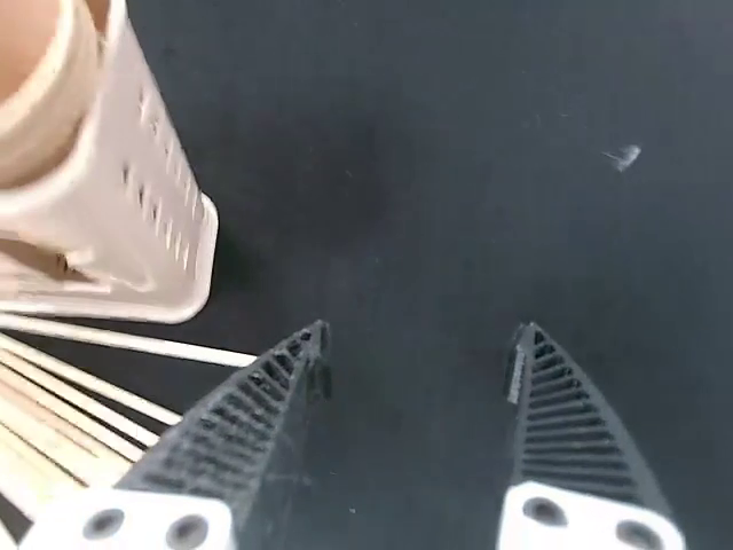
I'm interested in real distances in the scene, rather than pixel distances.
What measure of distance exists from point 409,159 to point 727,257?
186 mm

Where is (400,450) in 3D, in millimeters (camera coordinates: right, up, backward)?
(20, -90, -255)

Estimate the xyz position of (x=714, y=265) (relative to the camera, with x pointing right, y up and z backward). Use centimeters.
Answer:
(19.7, 0.1, -29.0)

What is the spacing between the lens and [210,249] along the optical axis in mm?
263

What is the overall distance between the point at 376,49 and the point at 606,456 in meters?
0.278

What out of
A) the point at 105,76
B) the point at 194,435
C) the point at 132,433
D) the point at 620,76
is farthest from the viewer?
the point at 620,76

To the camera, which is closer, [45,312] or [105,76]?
[105,76]

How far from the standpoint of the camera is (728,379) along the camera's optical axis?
0.274m

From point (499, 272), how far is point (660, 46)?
185 mm

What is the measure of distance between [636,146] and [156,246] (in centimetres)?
27.0

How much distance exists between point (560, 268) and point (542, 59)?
5.19 inches

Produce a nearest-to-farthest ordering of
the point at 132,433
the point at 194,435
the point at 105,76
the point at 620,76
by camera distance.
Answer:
the point at 194,435, the point at 105,76, the point at 132,433, the point at 620,76

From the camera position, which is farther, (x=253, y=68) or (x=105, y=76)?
(x=253, y=68)

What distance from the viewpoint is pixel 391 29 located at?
316 millimetres

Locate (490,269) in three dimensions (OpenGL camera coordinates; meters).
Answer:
(0.071, -0.001, -0.281)

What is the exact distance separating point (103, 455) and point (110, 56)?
18.8 centimetres

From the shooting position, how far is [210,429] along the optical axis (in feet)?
0.317

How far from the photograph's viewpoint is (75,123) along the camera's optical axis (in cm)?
12.6

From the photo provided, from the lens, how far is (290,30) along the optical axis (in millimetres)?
311

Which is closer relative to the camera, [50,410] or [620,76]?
[50,410]

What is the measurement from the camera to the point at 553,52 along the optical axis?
31.9 cm

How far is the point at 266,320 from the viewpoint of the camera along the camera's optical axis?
26.7 centimetres

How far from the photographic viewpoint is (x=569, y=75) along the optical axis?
1.037ft
